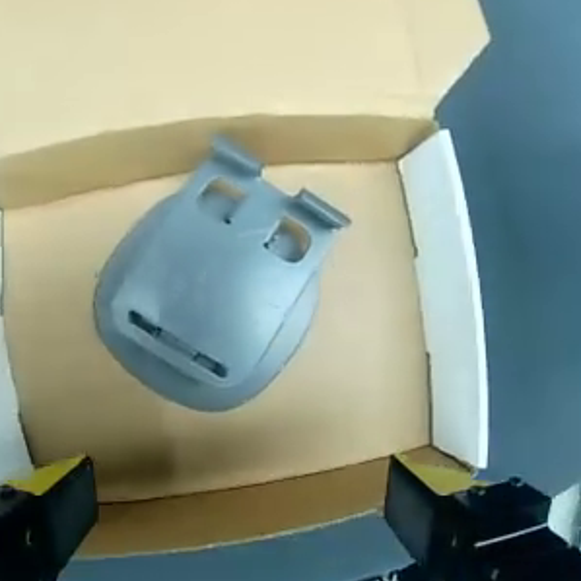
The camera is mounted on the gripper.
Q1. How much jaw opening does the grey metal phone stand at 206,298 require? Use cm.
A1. 8.6

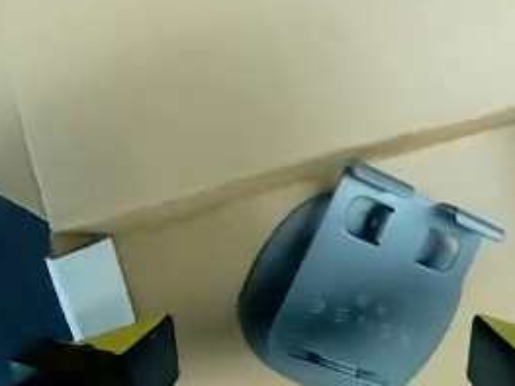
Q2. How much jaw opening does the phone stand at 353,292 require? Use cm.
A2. 7.9

